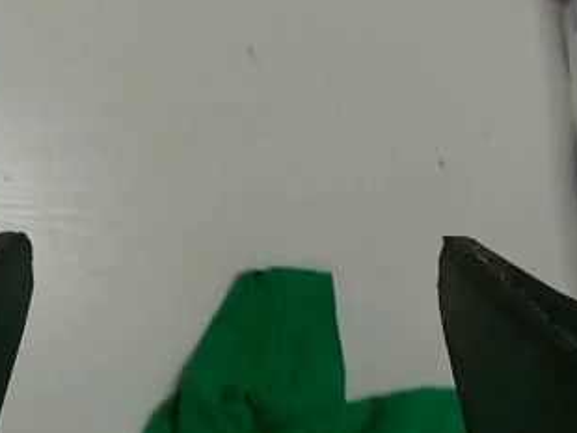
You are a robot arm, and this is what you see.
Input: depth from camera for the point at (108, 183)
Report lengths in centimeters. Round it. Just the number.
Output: 43
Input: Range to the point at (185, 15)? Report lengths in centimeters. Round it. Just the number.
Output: 48
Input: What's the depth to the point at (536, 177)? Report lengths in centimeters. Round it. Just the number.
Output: 72
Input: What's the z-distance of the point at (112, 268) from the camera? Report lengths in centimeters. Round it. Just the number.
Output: 42
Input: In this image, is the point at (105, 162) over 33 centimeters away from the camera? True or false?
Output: true
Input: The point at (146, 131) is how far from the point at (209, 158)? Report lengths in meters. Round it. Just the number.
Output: 0.05
